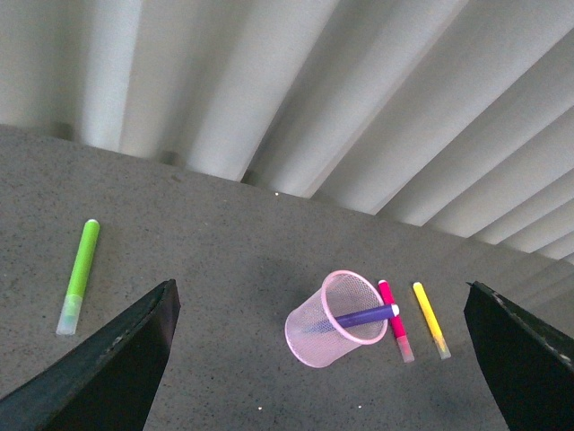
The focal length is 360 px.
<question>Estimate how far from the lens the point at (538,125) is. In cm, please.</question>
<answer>Looks like 58.9 centimetres.</answer>
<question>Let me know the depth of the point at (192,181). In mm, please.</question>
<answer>The depth is 548 millimetres.</answer>
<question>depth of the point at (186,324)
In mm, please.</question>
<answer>398 millimetres, roughly.</answer>
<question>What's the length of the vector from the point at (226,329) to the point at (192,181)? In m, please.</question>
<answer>I get 0.239 metres.</answer>
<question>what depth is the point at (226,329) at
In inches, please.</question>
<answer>Somewhere near 16.5 inches.</answer>
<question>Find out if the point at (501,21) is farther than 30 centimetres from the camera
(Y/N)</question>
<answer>Y.</answer>
